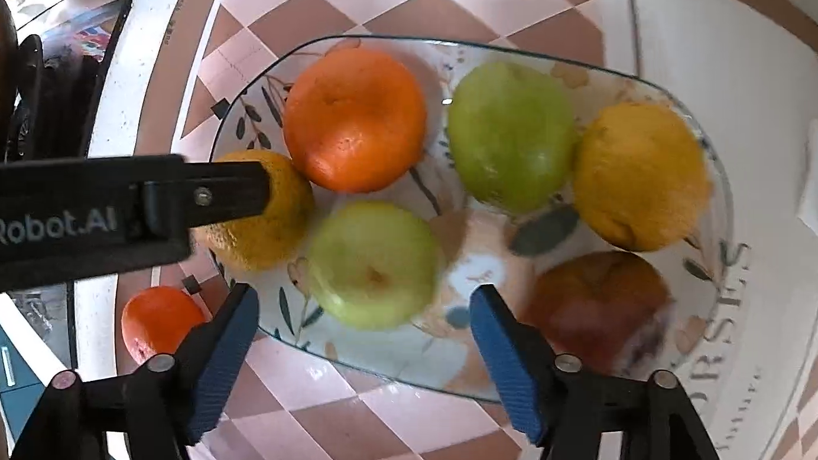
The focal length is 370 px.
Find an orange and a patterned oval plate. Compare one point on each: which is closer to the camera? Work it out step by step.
Orange: at (353, 117), depth ≈ 13.7 cm
Patterned oval plate: at (432, 351), depth ≈ 16.0 cm
Depths: 13.7 < 16.0
Answer: orange
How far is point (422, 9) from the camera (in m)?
0.19
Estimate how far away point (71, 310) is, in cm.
27.3
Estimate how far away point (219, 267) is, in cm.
18.2
